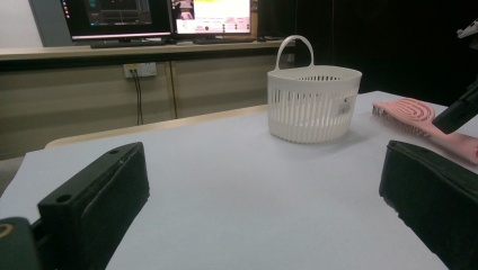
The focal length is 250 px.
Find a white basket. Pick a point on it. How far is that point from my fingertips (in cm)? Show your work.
Where the fingertips would meet: at (259, 151), depth ≈ 11.4 cm
White basket: at (315, 104), depth ≈ 35.6 cm
Ahead = object depth - fingertip depth = 35.6 - 11.4 = 24.2 cm
Right of the fingertips ≈ 10.1 cm
Down from the fingertips ≈ -5.3 cm
Total distance = √(ahead² + right² + down²) = √(24.2² + 10.1² + (-5.3)²) = 26.8 cm
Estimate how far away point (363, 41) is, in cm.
105.0
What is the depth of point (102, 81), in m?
1.281
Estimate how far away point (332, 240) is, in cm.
21.5
